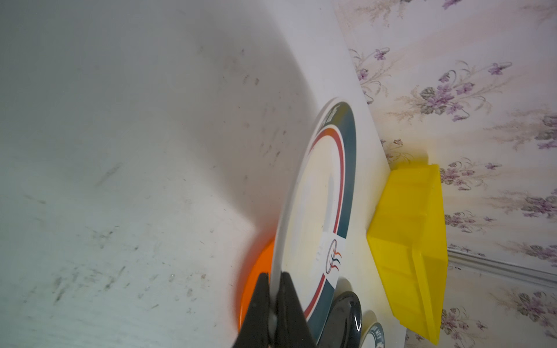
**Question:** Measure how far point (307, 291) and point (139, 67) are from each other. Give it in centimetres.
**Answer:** 21.2cm

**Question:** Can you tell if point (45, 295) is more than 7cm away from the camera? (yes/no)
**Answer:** Yes

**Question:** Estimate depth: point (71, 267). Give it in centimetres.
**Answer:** 12.0cm

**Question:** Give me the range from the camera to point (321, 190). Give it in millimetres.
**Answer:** 184mm

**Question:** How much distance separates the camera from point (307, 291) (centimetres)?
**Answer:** 16.9cm

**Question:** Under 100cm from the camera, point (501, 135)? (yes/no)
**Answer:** Yes

